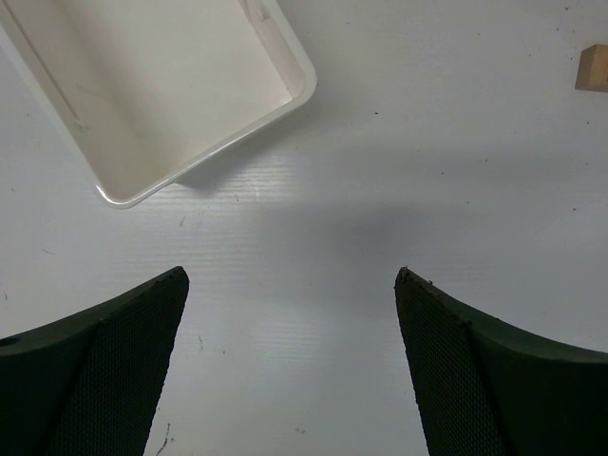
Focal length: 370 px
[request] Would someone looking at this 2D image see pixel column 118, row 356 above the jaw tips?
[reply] no
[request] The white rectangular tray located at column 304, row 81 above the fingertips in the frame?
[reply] yes
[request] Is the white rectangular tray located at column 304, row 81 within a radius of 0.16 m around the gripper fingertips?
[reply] yes
